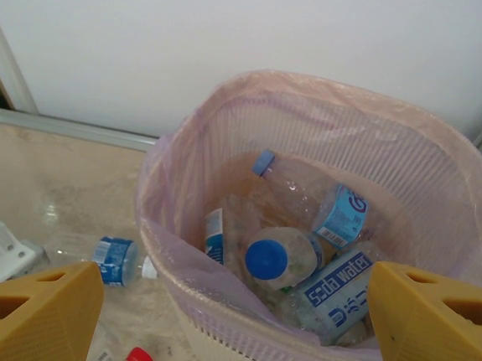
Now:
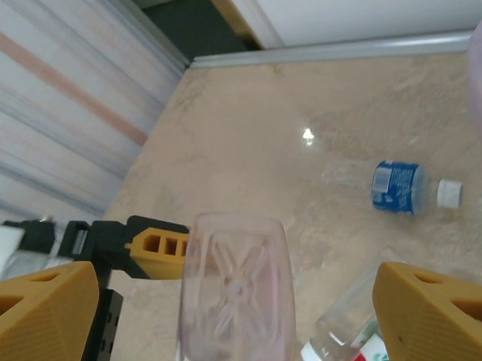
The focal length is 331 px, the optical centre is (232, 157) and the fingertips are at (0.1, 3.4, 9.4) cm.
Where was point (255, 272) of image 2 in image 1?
out of view
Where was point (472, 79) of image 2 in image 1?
[139, 181]
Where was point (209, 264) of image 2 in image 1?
out of view
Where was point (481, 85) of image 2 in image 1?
[143, 186]
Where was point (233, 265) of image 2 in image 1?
out of view
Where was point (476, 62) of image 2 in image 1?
[143, 170]
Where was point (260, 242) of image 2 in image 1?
out of view
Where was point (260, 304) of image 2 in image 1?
out of view
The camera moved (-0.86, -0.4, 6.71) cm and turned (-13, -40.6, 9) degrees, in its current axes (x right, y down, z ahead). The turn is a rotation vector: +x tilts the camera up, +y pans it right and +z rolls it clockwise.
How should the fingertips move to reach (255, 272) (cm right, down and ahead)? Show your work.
In image 1: out of view, so can't triangulate
Estimated depth ~ 13.8 cm
Right of the camera = (x - centre x) * depth / focal length = (255 - 232) * 13.8 / 331 = 1.0 cm
Down from the camera = (y - centre y) * depth / focal length = (272 - 157) * 13.8 / 331 = 4.8 cm
Offset = (right, down, depth) - fingertips = (1.0, 4.8, 13.8) - (0.1, 3.4, 9.4) = (0.9, 1.4, 4.4) cm
Would closing now pinch that exact spot? no
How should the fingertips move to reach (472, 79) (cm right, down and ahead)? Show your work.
In image 1: (139, 181)
Lens distortion: small
With the camera's turn undone = (139, 181) rotated by (13, 40.6, -9) degrees = (385, 97)
Parallax in x = 385 - 472 = -87 px
Pixels from centre = 385 - 232 = 153 px
Depth = (focal length * move right - pixels from centre * move ahead) / parallax = (331 * (-0.86) - 153 * 6.71) / (-87) = (-284.66 - 1026.63) / (-87) = -1311.29 / (-87) = 15.1 cm
Right of the camera = (x - centre x) * depth / focal length = (472 - 232) * 15.1 / 331 = 10.9 cm
Down from the camera = (y - centre y) * depth / focal length = (79 - 157) * 15.1 / 331 = -3.6 cm
Offset = (right, down, depth) - fingertips = (10.9, -3.6, 15.1) - (0.1, 3.4, 9.4) = (10.8, -7.0, 5.7) cm
Would closing now pinch that exact spot? no
